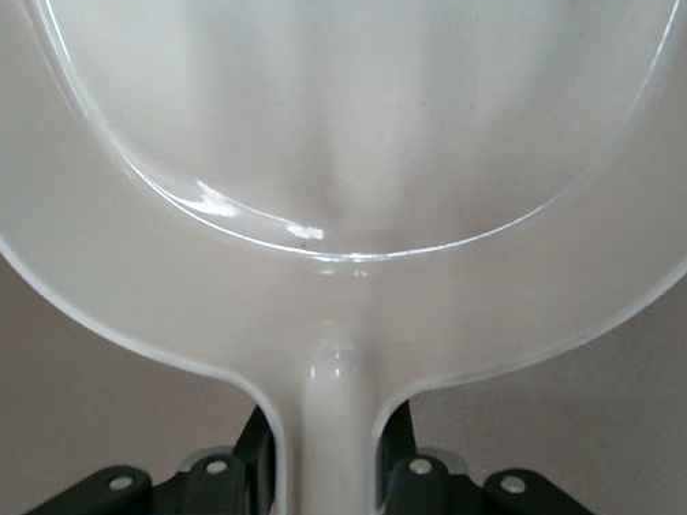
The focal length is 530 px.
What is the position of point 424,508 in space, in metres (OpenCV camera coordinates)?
(0.015, 0.047, 0.098)

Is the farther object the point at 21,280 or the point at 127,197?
the point at 21,280

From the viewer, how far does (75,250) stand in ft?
0.509

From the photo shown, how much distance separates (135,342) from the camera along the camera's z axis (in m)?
0.145

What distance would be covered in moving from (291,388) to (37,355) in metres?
0.167

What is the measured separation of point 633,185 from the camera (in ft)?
0.529

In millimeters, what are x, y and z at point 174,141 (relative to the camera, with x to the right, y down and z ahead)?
(-60, -42, 190)

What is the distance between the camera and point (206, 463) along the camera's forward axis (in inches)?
4.78

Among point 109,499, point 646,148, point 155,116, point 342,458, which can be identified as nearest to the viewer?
point 109,499

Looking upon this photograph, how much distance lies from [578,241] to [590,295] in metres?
0.024

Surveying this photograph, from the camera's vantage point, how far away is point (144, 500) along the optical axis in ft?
0.367

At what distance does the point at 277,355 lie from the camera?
0.509 feet

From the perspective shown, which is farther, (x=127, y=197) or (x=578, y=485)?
(x=578, y=485)

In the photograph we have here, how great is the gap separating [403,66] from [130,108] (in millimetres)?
96

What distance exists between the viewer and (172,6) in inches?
6.93

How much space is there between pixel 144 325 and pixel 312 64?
0.101 m

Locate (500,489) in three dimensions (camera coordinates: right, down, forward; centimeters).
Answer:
(3.2, 4.8, 10.8)

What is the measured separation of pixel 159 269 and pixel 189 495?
0.079 meters

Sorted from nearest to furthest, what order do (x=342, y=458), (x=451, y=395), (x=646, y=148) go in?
(x=342, y=458)
(x=646, y=148)
(x=451, y=395)

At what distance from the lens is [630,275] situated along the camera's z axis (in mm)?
145

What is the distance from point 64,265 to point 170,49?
3.21 inches

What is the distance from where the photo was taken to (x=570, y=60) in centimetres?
17.0

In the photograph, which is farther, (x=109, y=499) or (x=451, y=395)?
(x=451, y=395)
